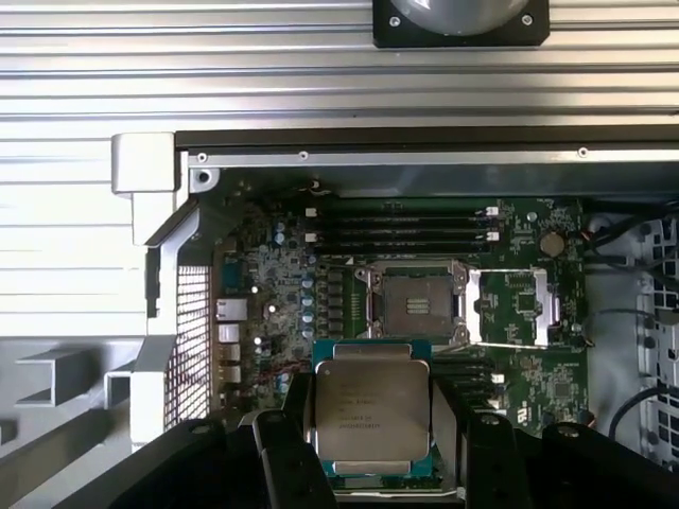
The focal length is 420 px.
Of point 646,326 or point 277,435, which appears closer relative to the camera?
point 277,435

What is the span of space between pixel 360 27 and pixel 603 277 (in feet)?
1.025

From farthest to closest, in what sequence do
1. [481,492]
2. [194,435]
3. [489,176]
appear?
[489,176] → [194,435] → [481,492]

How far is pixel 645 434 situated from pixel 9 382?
0.565 metres

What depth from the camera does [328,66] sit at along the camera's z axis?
0.380 metres

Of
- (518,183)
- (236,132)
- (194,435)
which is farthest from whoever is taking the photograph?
(518,183)

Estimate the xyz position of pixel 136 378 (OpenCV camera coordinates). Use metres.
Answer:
(-0.100, 0.058, 0.205)

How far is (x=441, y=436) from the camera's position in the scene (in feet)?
0.453

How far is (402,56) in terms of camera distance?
37.9cm

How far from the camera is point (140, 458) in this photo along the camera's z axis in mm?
93

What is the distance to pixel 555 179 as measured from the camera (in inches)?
11.29

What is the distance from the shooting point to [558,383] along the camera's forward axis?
348 millimetres

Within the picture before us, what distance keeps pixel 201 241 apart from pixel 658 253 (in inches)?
14.42

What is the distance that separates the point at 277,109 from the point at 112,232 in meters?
0.186

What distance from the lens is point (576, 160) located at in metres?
0.204

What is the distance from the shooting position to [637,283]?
0.363 m

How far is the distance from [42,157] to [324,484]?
42.4 centimetres

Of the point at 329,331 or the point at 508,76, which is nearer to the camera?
the point at 329,331

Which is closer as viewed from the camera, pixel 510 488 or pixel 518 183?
pixel 510 488

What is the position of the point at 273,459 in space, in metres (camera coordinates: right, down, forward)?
(-0.015, 0.045, 0.094)

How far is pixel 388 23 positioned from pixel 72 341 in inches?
15.91

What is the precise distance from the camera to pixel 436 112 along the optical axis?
37.8cm

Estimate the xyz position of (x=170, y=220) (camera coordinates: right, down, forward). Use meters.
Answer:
(-0.086, -0.020, 0.211)
